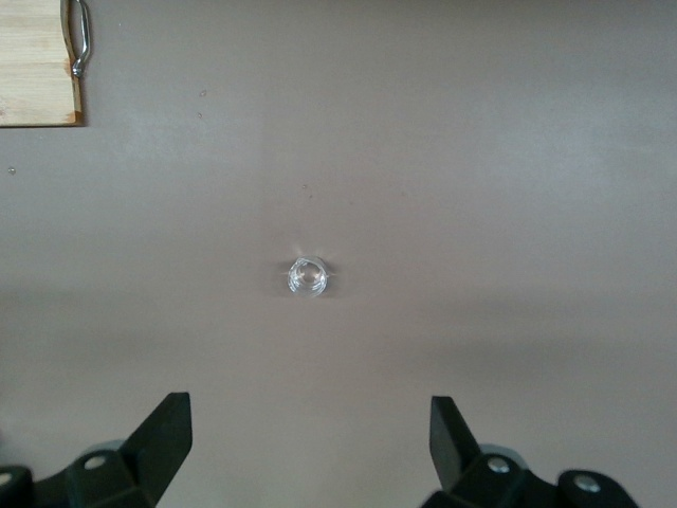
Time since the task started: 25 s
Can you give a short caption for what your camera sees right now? Small clear object on grey surface
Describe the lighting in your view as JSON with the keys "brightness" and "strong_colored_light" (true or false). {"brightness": "moderate", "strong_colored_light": false}
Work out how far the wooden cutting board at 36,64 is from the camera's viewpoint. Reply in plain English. The wooden cutting board at 36,64 sits about 51.4 centimetres away.
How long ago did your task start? The task started 25 seconds ago.
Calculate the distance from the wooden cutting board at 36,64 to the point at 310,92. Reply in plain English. About 34.7 centimetres.
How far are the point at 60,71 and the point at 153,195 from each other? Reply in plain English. Somewhere around 18.7 centimetres.
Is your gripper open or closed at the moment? Open
